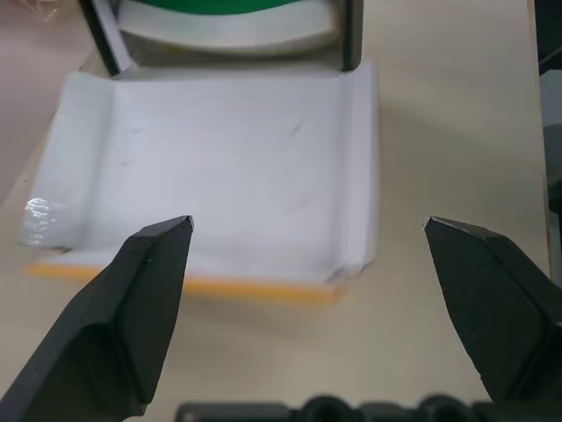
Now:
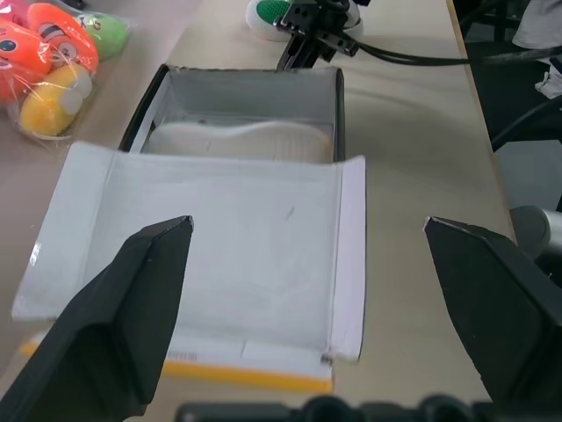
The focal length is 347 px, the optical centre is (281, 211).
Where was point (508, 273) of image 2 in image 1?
on the gripper
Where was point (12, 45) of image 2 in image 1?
out of view
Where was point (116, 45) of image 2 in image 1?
out of view
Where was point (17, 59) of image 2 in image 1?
out of view
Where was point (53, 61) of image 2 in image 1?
out of view
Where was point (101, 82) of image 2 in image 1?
out of view
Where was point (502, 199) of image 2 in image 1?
[535, 95]
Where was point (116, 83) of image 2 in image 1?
out of view
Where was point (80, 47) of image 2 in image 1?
out of view
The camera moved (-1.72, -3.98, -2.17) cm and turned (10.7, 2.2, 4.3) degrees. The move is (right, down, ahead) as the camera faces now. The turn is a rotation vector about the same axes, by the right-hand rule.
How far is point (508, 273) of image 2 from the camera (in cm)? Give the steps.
Match in image 1: it moves with the camera, so can't triangulate
Depth by eye: about 6.8 cm
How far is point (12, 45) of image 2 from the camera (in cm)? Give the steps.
Match in image 1: out of view, so can't triangulate
Depth by eye: about 30.9 cm
